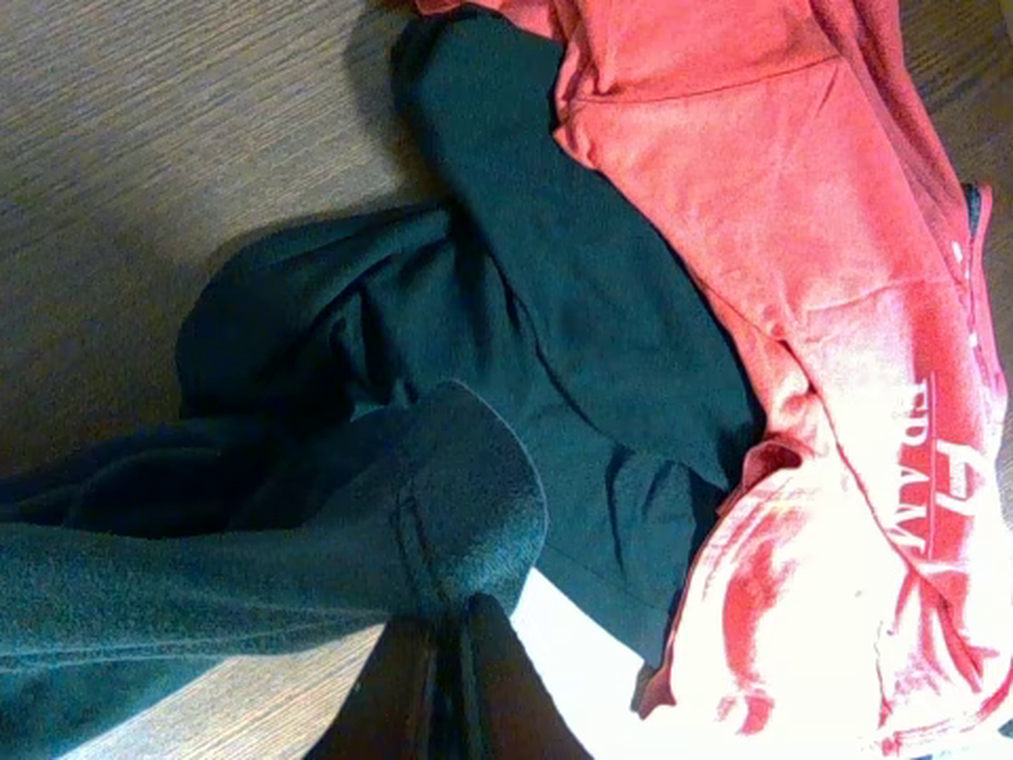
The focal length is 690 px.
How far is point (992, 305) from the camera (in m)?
0.400
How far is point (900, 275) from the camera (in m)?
0.342
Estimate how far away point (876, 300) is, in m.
0.340
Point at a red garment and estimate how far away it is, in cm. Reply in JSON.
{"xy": [739, 106], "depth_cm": 31.5}
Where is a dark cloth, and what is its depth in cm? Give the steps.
Pixel: (515, 288)
Edge pixels: (353, 220), (759, 437)
Span in pixels = √((759 − 353)² + (437 − 220)²) = 460 px
Physical span ≈ 22.2 cm
Depth = focal length × physical span / span in pixels = 690 × 22.2 / 460 = 33.3 cm
